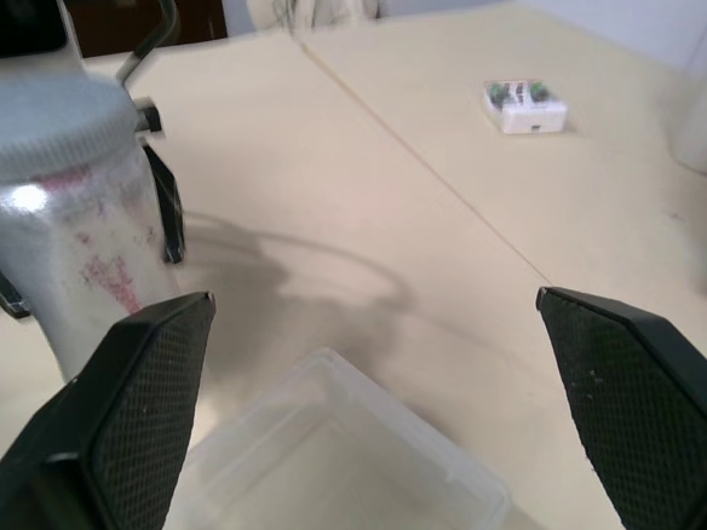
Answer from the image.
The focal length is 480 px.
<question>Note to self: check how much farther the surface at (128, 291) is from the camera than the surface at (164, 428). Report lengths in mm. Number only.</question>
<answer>75</answer>
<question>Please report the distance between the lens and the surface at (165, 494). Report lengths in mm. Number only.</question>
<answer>71</answer>
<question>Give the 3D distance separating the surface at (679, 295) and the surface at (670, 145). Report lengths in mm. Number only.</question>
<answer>211</answer>
